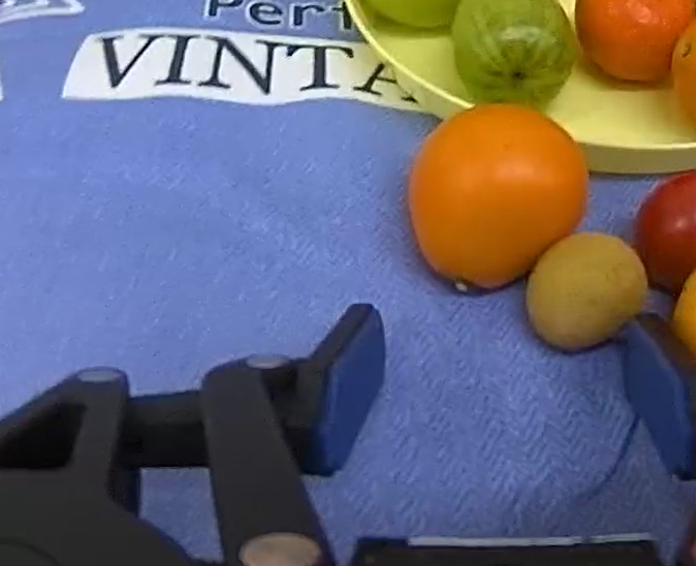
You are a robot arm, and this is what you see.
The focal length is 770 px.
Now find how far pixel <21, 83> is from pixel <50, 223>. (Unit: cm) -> I'd say 6.7 cm.
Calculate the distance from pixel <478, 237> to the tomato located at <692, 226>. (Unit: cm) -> Roughly 5.0 cm.
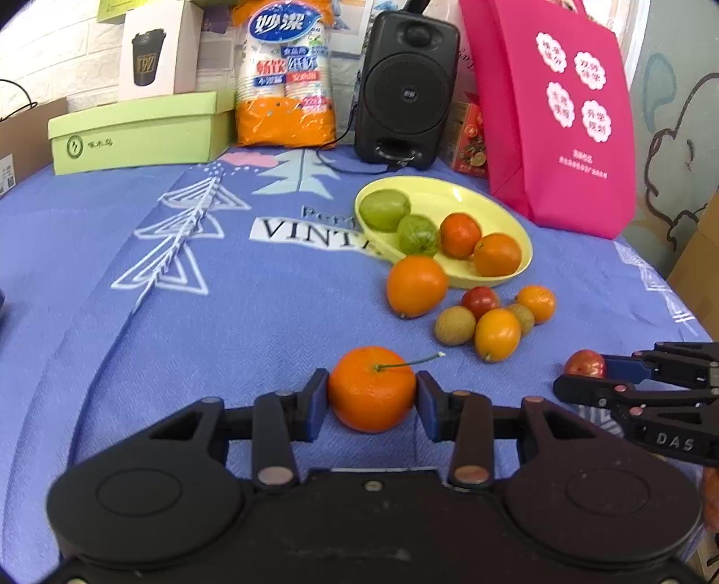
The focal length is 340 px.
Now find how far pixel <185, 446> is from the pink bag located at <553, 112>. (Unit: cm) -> I'd say 51.9 cm.
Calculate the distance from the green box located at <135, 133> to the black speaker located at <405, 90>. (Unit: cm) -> Roughly 36.1 cm.
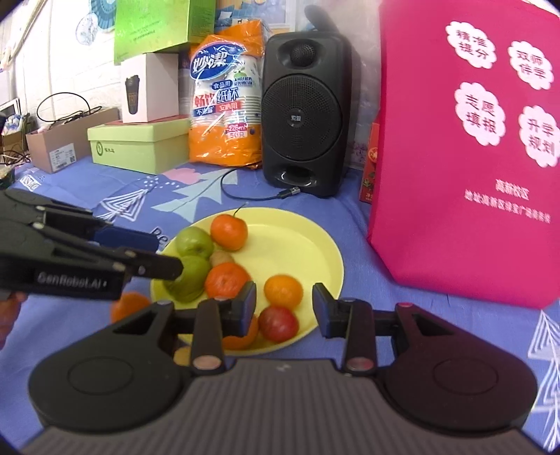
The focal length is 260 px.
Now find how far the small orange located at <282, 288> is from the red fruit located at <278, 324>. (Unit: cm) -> I'd say 3.2 cm.
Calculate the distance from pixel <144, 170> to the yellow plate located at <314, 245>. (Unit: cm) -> Roughly 36.0 cm.
